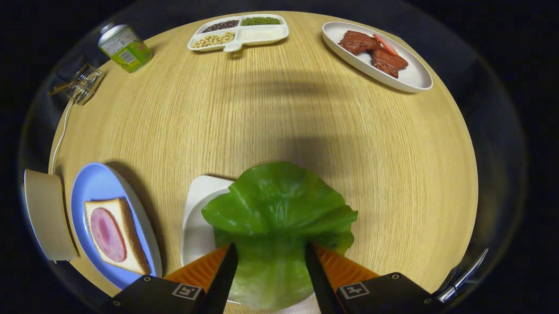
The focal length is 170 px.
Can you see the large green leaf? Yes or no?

Yes

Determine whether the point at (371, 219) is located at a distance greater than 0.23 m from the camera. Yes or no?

No

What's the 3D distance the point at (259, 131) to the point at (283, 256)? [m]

0.131 m

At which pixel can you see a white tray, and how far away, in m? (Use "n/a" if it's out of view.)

(196, 212), 0.135 m

